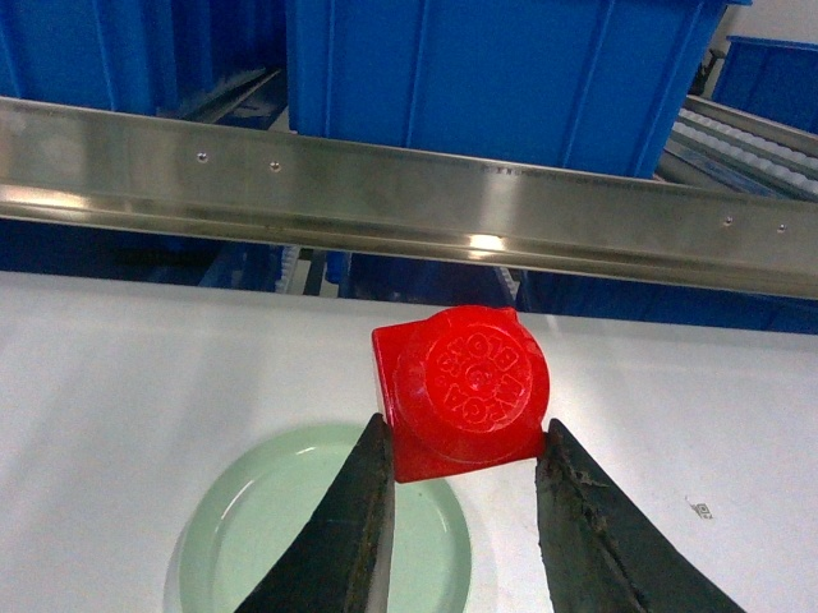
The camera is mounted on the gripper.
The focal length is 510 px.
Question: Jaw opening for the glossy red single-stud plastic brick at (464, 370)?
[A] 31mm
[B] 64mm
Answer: A

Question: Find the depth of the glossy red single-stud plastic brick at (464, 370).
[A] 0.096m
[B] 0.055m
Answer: A

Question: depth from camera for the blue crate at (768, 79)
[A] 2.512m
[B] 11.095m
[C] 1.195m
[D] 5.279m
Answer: C

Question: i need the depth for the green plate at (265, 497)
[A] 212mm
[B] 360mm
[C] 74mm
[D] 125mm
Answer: B

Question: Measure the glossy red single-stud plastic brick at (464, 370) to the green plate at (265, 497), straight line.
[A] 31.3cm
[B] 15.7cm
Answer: A

